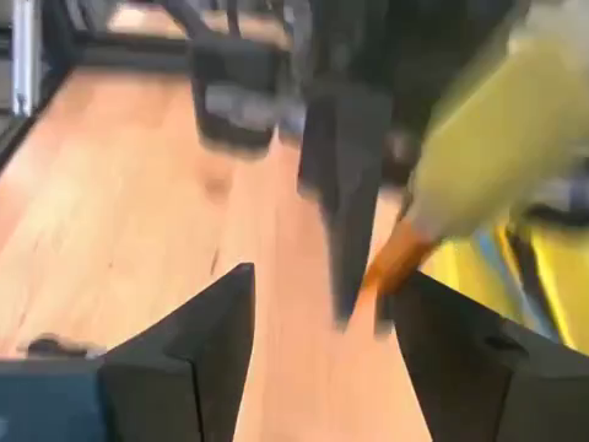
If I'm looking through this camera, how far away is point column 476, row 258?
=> 365 millimeters
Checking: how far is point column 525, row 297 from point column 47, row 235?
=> 421 millimeters
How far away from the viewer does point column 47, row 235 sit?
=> 337 millimeters
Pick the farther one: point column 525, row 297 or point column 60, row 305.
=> Point column 525, row 297
